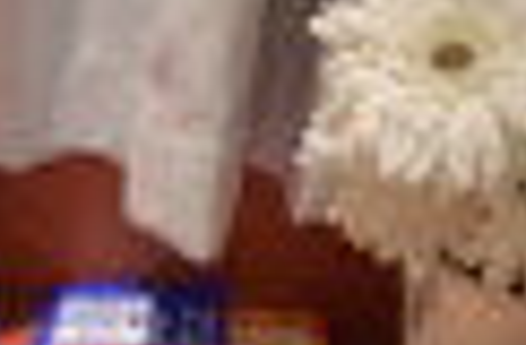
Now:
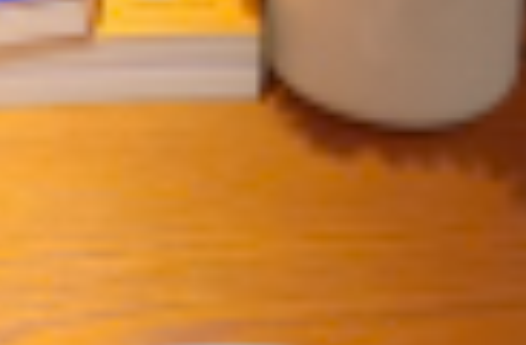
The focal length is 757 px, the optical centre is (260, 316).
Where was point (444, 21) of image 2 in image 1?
out of view
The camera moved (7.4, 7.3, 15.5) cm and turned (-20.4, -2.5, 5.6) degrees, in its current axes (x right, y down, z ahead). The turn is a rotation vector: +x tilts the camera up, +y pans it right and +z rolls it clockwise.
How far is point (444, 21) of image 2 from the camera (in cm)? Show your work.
Match in image 1: out of view, so can't triangulate
Depth by eye ≈ 29.4 cm
